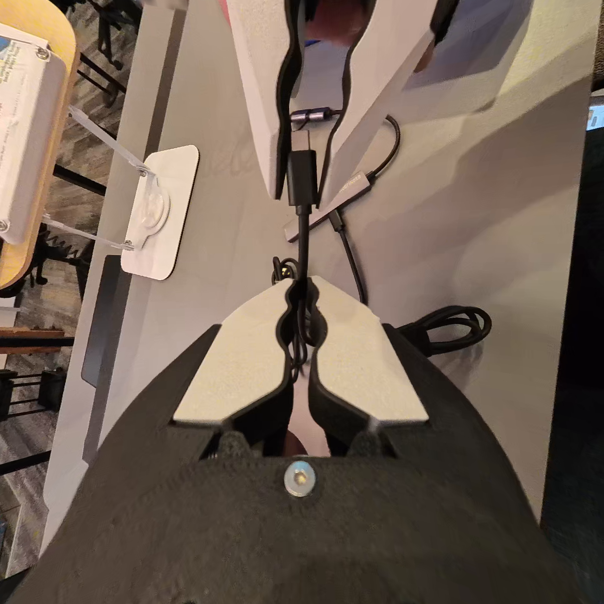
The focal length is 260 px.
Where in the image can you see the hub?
(330, 204)

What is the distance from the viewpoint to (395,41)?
0.266 ft

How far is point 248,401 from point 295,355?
0.578 ft

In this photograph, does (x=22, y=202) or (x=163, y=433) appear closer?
(x=163, y=433)

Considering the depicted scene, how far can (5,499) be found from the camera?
2392 mm

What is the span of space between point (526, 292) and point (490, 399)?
0.272 feet

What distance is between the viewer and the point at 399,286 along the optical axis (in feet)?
0.760

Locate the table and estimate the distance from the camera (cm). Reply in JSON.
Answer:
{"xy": [426, 227], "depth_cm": 22.6}

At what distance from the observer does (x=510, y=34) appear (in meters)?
0.212

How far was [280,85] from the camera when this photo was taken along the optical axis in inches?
3.50

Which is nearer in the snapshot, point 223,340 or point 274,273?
point 223,340

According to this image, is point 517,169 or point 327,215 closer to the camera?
point 517,169

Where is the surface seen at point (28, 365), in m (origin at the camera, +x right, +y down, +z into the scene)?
(-2.717, 0.640, 2.543)

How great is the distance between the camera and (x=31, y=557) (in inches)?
78.44

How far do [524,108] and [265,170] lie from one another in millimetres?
234

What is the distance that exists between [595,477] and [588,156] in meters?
0.267

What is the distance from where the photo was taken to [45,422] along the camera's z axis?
7.166 ft

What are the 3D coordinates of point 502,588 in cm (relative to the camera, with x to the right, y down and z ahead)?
(2.9, 4.2, 3.7)

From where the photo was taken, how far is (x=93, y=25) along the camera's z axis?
2864 mm
